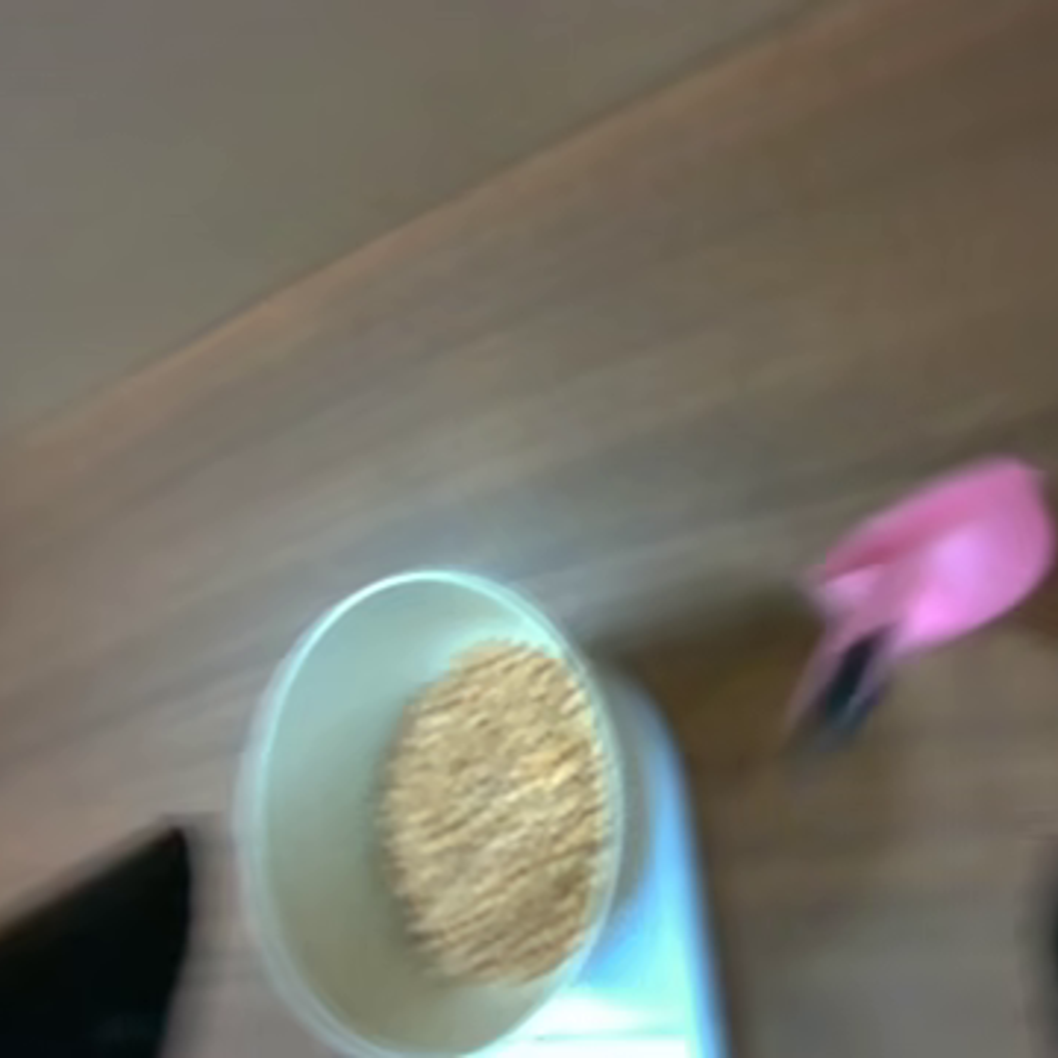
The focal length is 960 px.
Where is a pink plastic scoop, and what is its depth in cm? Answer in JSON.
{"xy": [947, 556], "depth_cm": 32.3}
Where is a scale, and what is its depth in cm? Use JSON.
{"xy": [642, 1003], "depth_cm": 36.1}
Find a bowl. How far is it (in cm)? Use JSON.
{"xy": [365, 994], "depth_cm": 35.1}
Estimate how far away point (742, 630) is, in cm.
39.6
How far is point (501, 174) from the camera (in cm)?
52.0
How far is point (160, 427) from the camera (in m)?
0.632
